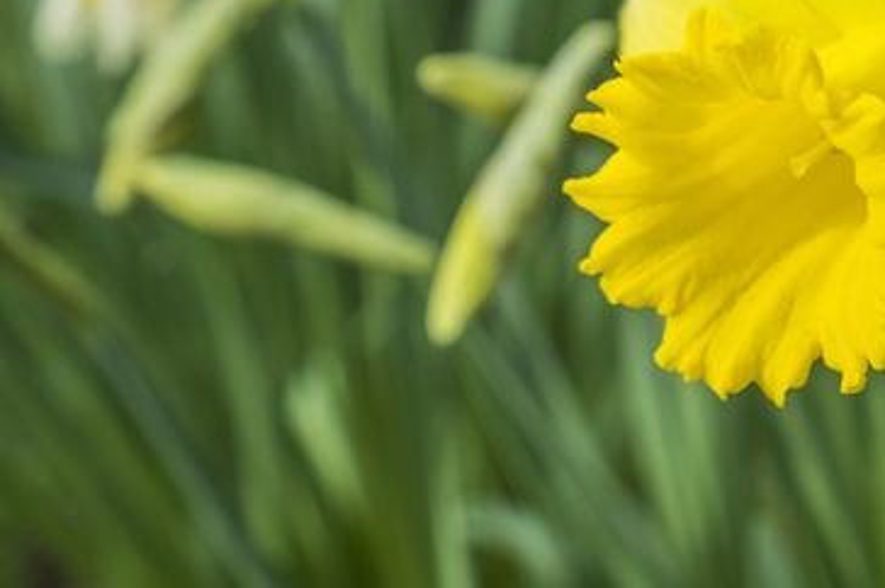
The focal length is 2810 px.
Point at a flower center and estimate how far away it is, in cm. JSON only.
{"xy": [752, 210], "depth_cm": 32.0}
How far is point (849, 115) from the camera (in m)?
0.306
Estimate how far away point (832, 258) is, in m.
0.320
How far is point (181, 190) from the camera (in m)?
0.454
